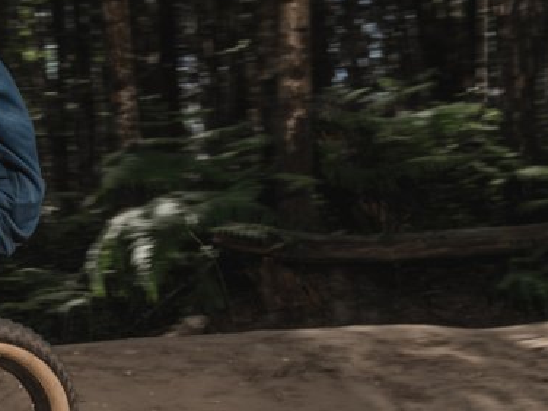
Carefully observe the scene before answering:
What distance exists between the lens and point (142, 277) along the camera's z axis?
5967mm

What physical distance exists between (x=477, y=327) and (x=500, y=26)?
1919 millimetres

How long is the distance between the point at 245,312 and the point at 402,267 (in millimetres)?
764

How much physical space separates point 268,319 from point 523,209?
147 cm

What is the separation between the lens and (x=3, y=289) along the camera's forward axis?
6.64m

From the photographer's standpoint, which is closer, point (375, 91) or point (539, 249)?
point (539, 249)

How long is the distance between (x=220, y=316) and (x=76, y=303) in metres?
0.67

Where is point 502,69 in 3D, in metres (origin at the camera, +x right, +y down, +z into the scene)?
(1.15, -0.71, 7.73)

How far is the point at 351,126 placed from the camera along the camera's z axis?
708 centimetres

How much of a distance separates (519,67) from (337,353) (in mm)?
3152

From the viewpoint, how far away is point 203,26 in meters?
8.51

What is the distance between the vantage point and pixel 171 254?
603 centimetres

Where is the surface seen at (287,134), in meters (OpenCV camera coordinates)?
(0.05, -0.31, 6.54)

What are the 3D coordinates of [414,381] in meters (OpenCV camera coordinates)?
(0.42, 0.55, 4.69)

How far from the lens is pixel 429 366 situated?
15.8ft

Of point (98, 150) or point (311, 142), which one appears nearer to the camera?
point (311, 142)

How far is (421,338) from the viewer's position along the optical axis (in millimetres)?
5046

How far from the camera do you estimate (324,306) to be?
6535mm

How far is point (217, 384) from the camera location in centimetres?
454

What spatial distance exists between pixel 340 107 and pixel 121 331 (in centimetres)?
169

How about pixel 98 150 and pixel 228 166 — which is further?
pixel 98 150
